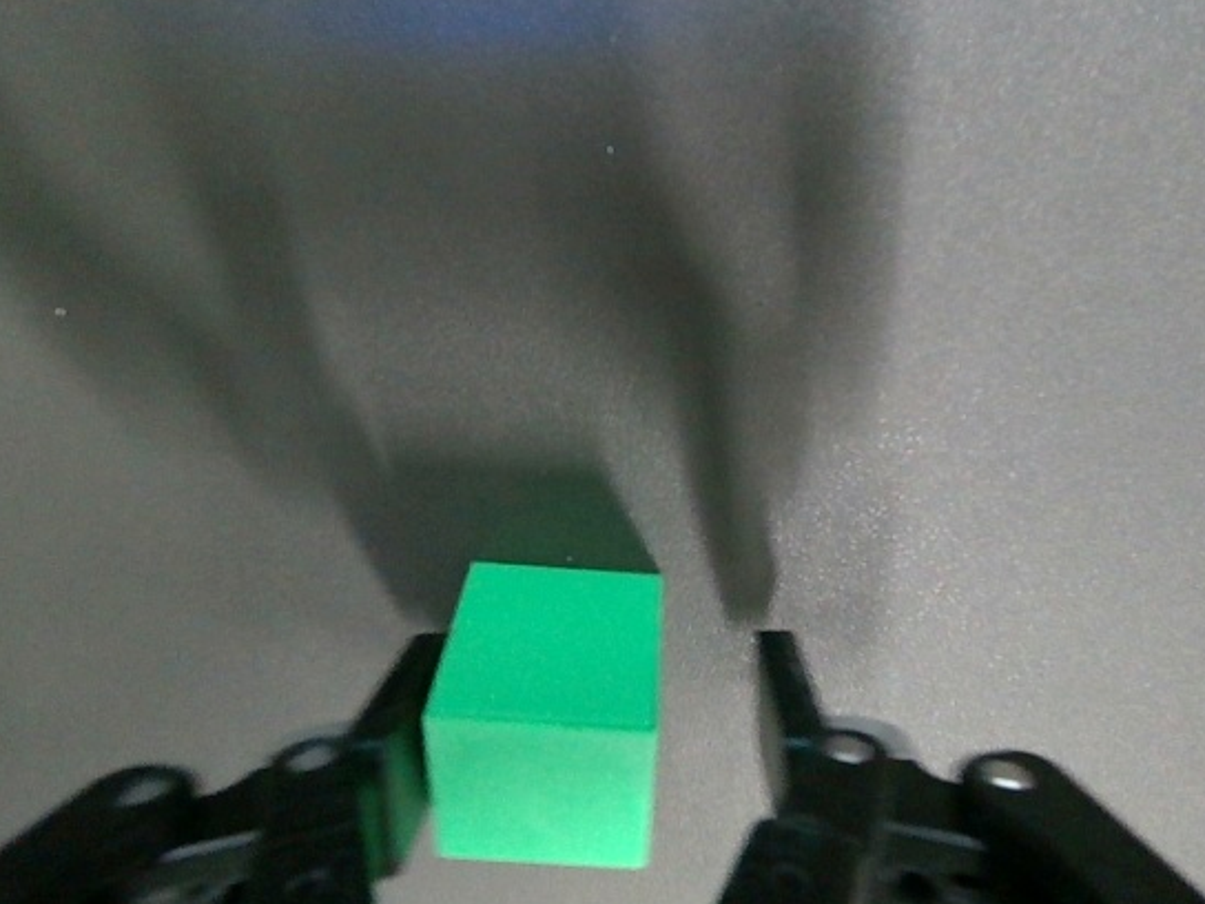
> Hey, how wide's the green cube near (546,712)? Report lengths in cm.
3.3 centimetres
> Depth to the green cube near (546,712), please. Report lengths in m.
0.123 metres
